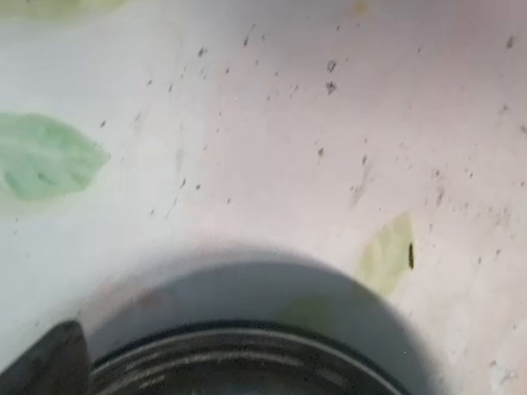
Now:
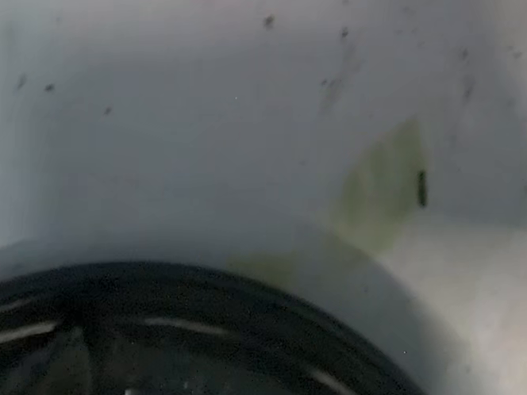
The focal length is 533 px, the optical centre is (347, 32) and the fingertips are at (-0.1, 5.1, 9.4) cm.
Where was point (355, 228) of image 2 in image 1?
[370, 279]
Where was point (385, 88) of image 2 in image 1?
[388, 193]
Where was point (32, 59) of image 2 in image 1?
[189, 170]
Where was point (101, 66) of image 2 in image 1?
[227, 175]
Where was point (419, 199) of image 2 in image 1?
[409, 263]
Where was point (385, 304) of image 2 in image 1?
[386, 332]
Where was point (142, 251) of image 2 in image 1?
[243, 288]
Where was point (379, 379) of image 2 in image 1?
[383, 380]
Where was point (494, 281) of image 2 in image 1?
[458, 322]
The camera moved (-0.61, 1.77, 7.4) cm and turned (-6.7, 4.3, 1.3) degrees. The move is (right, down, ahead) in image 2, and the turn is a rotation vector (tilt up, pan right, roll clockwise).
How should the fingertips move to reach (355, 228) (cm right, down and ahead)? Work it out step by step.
Match in image 1: (370, 279)
Lens distortion: small
With the camera's turn undone = (370, 279) rotated by (6.7, -4.3, -1.3) degrees = (334, 207)
Disparity in x = 334 - 355 = -21 px
Pixels from centre = 334 - 347 = -13 px
Depth = (focal length * move right - pixels from centre * move ahead) / disparity = (533 * (-0.61) - (-13) * 7.4) / (-21) = (-325.13 - (-96.2)) / (-21) = -228.93 / (-21) = 10.9 cm
Right of the camera ~ 0.2 cm
Down from the camera ~ 3.7 cm
From the fingertips = (right, down, depth) - fingertips = (0.2, 3.7, 10.9) - (-0.1, 5.1, 9.4) = (0.3, -1.4, 1.5) cm
Between the fingers? no
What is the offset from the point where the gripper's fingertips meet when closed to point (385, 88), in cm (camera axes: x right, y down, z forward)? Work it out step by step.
Match in image 1: (388, 193)
Lens distortion: small, but non-square pixels can throw off triangulation
Depth ~ 10.3 cm
Right of the camera = (x - centre x) * depth / focal length = (385 - 347) * 10.3 / 533 = 0.7 cm
Down from the camera = (y - centre y) * depth / focal length = (88 - 32) * 10.3 / 533 = 1.1 cm
From the fingertips = (right, down, depth) - fingertips = (0.7, 1.1, 10.3) - (-0.1, 5.1, 9.4) = (0.8, -4.0, 0.9) cm
Between the fingers? no
